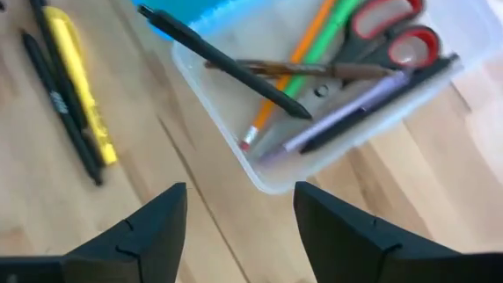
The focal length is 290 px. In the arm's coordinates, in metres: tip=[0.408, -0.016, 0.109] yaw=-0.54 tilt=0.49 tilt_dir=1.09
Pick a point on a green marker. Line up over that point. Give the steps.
Green marker: pixel (327, 40)
Going straight down, the gripper lands at: (238, 192)
Offset right in the picture ≈ 0.072 m
Offset up in the picture ≈ 0.121 m
Picture right, in the arm's axes = (cos(yaw), sin(yaw)) = (cos(-0.54), sin(-0.54)) = (0.858, -0.514)
Picture up, in the arm's axes = (-sin(yaw), cos(yaw)) = (0.514, 0.858)
Move = offset right * picture right + offset up * picture up = 0.072 * (0.858, -0.514) + 0.121 * (0.514, 0.858) = (0.124, 0.067) m
Goal = tip + move = (0.408, -0.016) + (0.124, 0.067) = (0.532, 0.051) m
Length of the move = sqrt(0.124^2 + 0.067^2) = 0.141 m
Already lined up (within 0.02 m)? 0.141 >= 0.02, so no
